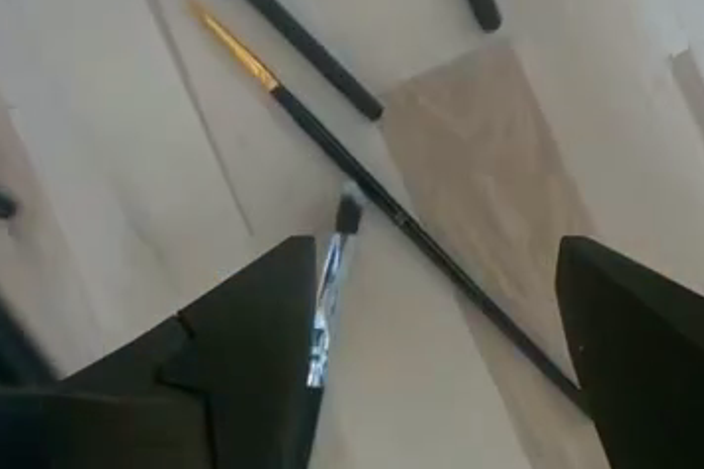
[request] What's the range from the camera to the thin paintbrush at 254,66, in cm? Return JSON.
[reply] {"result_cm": 17.4}
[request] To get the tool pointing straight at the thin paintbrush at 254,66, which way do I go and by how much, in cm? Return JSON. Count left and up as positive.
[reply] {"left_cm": 4.8, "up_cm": 1.8}
